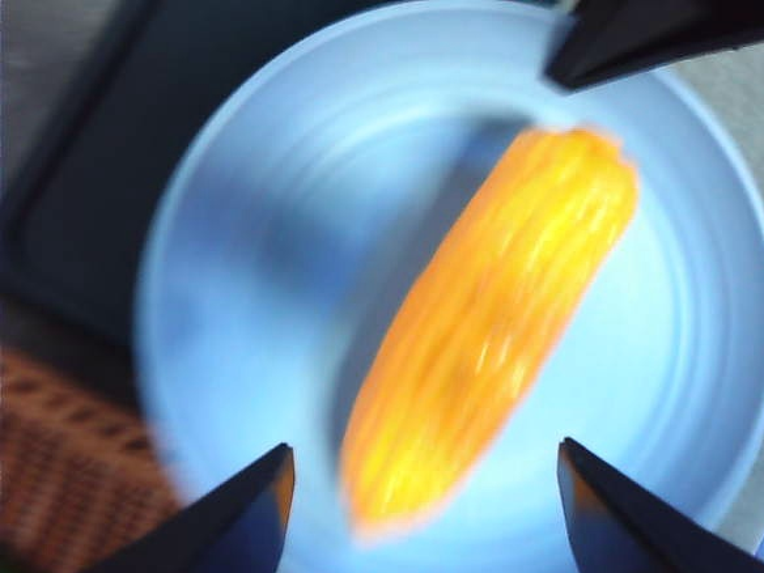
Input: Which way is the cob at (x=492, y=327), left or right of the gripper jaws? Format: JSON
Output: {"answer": "right"}
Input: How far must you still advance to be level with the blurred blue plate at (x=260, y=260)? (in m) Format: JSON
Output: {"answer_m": 0.116}
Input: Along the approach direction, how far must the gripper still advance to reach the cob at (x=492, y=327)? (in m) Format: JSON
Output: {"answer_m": 0.079}
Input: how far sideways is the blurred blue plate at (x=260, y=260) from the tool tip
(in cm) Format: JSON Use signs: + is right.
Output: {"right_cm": -6.5}
